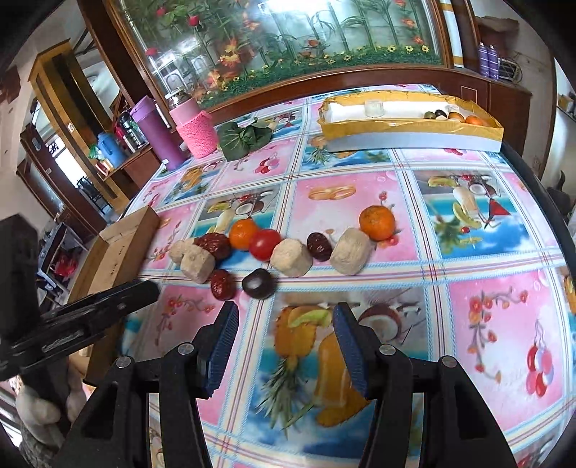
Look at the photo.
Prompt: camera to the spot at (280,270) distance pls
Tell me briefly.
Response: About 181 millimeters.

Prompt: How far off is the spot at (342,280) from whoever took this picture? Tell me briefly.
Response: The camera is 173 millimeters from the spot at (342,280).

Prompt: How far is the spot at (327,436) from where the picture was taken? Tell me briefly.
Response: The depth is 102 millimeters.

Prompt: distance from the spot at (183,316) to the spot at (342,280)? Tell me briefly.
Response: About 160 millimeters apart.

